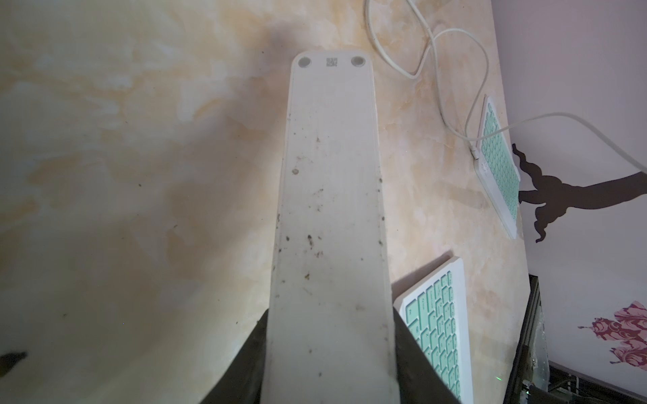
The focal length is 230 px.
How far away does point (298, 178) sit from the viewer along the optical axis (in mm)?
91

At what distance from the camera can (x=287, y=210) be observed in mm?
86

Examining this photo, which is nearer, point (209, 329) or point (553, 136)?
point (209, 329)

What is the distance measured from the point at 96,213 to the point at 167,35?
0.251 ft

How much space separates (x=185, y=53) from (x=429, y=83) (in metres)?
0.252

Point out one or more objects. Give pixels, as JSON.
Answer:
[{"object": "white cable", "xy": [455, 104]}]

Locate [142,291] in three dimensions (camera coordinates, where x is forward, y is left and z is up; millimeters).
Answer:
(92, 75, -37)

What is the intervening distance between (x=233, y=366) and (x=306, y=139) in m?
0.078

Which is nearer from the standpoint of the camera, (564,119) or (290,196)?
(290,196)

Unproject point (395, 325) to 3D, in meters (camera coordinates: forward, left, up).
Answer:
(0.079, -0.024, -0.043)

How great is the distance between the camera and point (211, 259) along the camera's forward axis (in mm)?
108

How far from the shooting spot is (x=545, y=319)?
2.136 ft

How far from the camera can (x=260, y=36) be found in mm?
127

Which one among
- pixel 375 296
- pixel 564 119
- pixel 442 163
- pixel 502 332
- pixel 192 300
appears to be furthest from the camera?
pixel 564 119

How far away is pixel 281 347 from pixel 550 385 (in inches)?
38.39

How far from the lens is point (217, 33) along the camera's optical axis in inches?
4.48

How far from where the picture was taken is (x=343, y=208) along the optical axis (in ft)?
0.289

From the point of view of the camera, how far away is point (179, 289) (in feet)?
0.329
